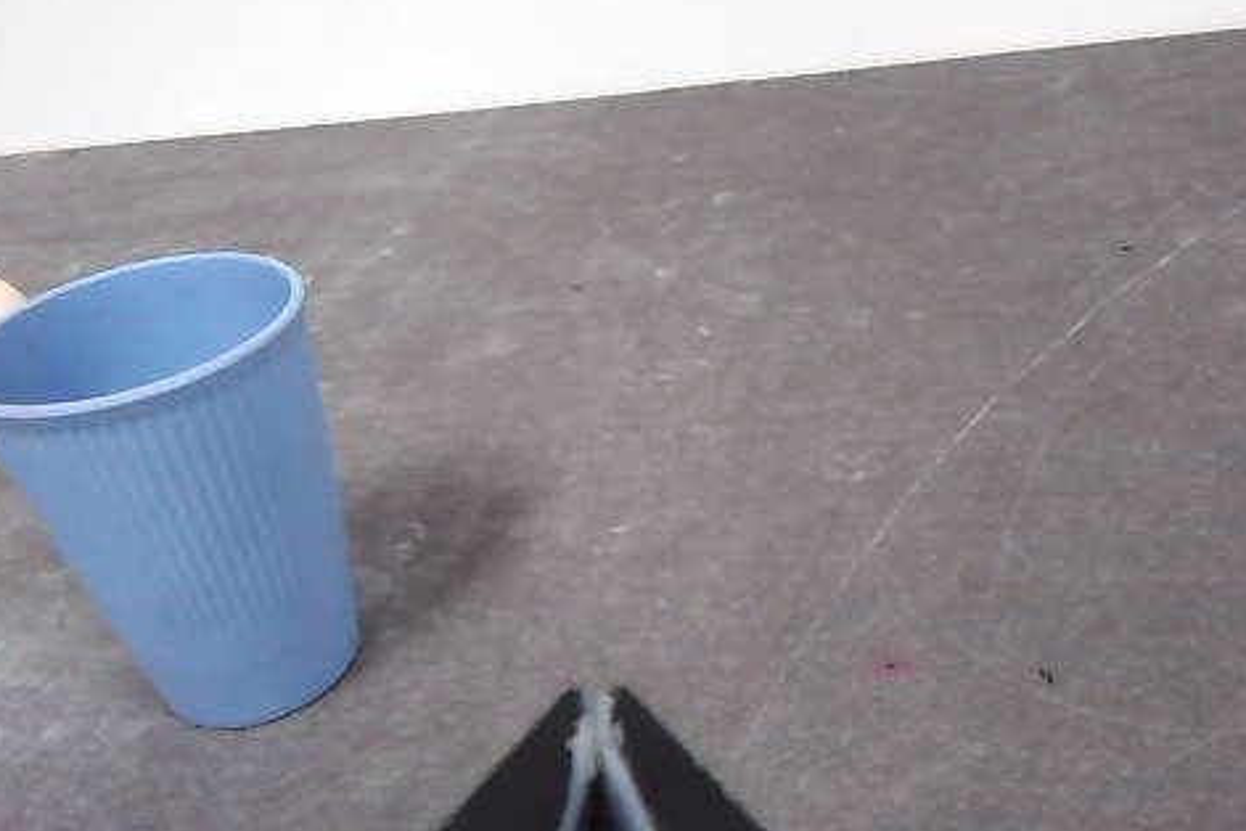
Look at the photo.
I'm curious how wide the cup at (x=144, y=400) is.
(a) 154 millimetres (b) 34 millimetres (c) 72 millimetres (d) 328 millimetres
c
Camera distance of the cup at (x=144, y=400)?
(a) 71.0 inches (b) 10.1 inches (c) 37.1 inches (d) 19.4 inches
b
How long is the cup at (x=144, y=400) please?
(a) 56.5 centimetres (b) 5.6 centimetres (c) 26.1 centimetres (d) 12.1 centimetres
d
